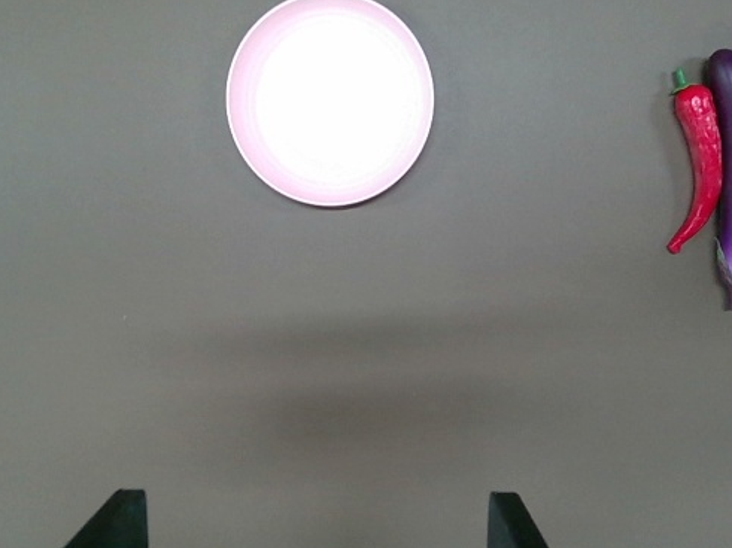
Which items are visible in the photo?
A pale pink plate, a red chili, part of a purple eggplant and the tips of two dark gripper fingers are visible on a grey surface.

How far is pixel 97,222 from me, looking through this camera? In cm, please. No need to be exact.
58 centimetres

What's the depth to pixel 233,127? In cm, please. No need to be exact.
55 centimetres

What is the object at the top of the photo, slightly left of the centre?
It is a round, pale pink plate.

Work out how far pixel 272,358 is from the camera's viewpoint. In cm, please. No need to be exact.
60 centimetres

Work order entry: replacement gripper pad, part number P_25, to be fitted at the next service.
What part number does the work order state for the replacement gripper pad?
P_25

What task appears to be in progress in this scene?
Possibly placing vegetables on a plate

